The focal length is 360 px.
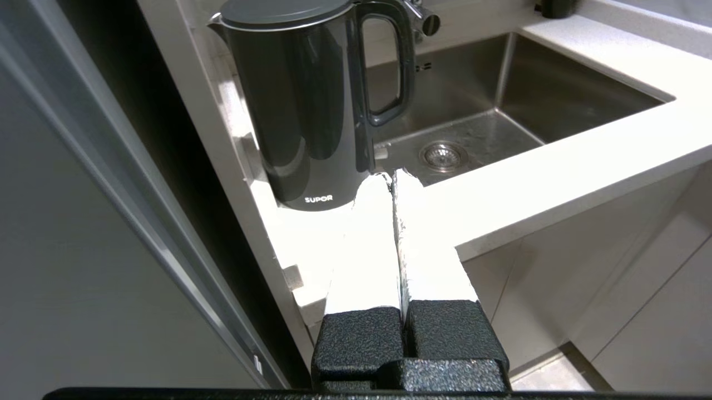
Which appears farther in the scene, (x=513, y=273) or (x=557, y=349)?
(x=557, y=349)

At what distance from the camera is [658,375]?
2.686 ft

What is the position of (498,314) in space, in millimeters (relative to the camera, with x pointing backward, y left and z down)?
(-659, -257, 199)

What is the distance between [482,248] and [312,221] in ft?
0.670

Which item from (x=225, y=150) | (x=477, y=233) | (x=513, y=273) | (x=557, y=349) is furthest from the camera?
(x=557, y=349)

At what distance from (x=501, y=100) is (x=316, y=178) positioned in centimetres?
72.7

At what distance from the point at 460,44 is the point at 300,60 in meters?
0.610

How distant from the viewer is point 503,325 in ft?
2.332

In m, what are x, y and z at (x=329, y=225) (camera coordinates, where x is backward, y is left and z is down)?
(-0.439, 0.034, 0.025)

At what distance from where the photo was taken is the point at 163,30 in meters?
0.189

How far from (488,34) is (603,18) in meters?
0.250

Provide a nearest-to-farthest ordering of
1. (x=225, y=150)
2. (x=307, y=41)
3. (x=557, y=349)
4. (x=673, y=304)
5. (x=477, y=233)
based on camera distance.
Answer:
(x=225, y=150)
(x=307, y=41)
(x=477, y=233)
(x=673, y=304)
(x=557, y=349)

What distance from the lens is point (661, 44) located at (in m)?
0.699

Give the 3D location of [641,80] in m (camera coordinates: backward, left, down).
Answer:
(-0.618, -0.487, -0.215)

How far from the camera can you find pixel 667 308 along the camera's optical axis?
0.739 metres

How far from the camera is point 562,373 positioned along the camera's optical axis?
106.9 centimetres

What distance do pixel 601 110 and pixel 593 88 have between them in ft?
0.153

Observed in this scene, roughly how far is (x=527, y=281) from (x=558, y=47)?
1.649 ft

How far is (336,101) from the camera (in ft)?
1.224

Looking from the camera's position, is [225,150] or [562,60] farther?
[562,60]

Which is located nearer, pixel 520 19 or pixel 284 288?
pixel 284 288

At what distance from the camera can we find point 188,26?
0.195 meters

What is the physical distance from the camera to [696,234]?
63.4 cm
